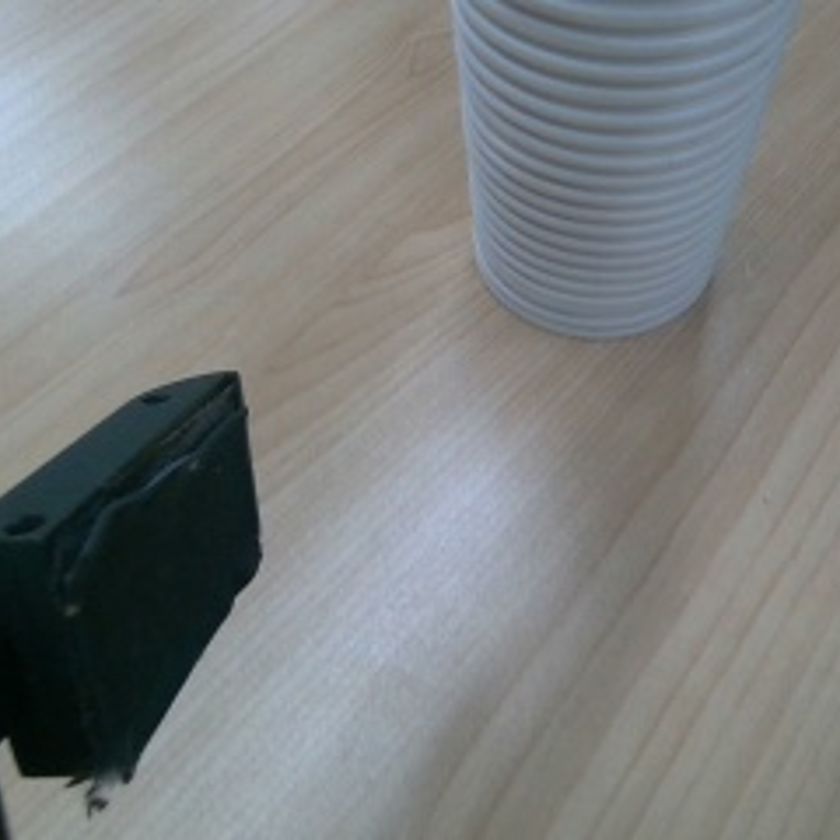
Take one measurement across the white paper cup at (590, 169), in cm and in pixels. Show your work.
Actual size: about 6.7 cm
Endpoints: (470, 169), (743, 169)
Apparent size = 743 - 470 = 273 px
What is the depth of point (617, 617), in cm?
17.7
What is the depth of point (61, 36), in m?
0.277
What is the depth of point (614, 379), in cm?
20.8
